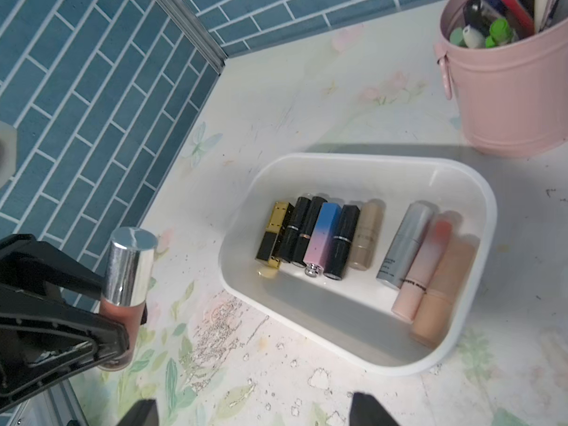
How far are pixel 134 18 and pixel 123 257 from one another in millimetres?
685

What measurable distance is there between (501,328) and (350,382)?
0.413 ft

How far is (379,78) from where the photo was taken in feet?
1.476

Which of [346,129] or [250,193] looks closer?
[250,193]

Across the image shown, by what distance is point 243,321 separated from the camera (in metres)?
0.384

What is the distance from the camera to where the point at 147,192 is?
72.7cm

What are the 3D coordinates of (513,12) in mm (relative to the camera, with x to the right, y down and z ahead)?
(163, -134, 258)

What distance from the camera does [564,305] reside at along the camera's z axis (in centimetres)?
24.9

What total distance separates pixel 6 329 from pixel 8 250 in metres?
0.041

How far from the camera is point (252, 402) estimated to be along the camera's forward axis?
0.329 meters

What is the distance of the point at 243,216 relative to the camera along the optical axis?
382 millimetres

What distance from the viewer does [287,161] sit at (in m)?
0.381

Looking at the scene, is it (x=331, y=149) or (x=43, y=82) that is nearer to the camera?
(x=331, y=149)

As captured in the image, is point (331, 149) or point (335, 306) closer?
point (335, 306)

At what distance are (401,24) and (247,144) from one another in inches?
10.67

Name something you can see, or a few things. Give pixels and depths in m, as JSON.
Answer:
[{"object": "storage box", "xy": [366, 159], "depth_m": 0.316}]

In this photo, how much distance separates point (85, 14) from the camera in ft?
1.878

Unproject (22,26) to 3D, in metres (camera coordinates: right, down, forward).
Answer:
(-0.450, -0.300, 0.507)
